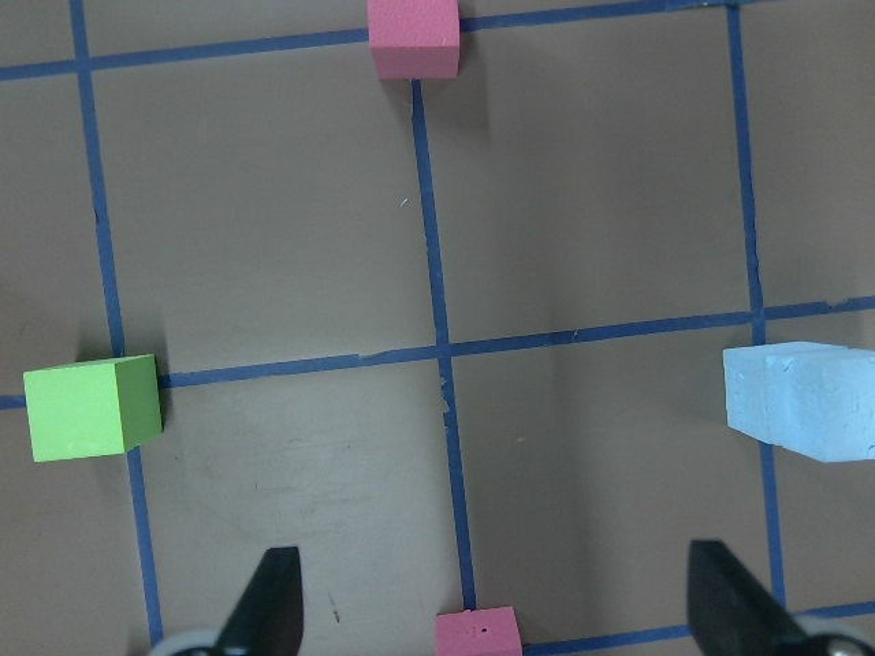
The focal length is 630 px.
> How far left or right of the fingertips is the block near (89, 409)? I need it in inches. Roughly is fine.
Left by 10 in.
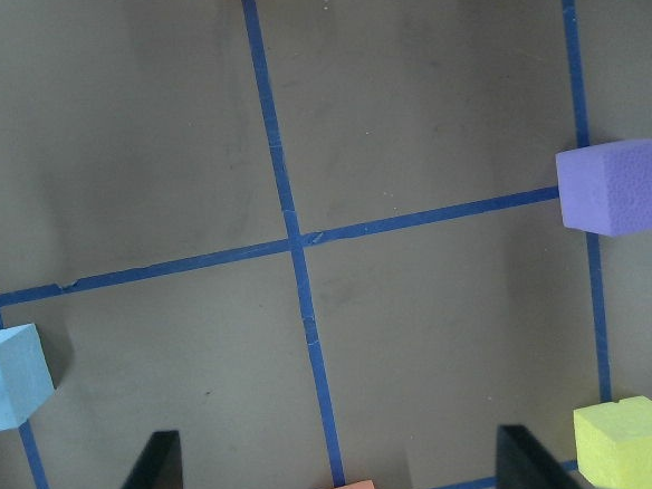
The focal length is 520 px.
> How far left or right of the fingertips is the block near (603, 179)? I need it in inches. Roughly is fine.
Right by 8 in.
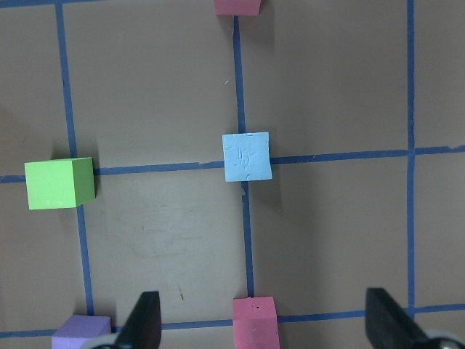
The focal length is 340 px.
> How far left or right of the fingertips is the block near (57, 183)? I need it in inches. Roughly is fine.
Left by 9 in.
